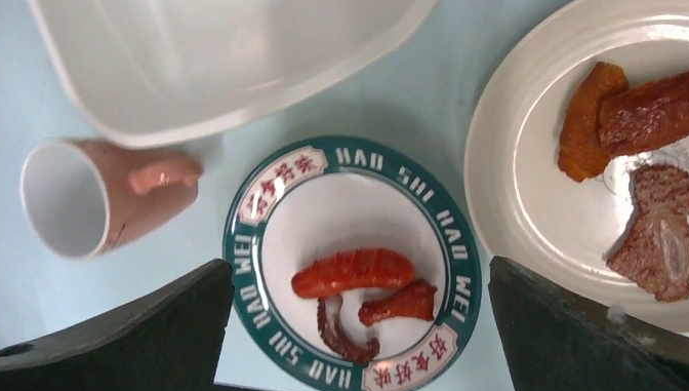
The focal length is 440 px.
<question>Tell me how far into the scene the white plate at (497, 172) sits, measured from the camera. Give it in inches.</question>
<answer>~10.8 inches</answer>
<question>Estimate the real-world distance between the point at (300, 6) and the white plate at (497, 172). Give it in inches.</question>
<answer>~7.1 inches</answer>
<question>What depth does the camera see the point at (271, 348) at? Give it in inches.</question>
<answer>~14.0 inches</answer>
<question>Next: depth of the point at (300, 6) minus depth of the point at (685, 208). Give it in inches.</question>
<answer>~3.2 inches</answer>
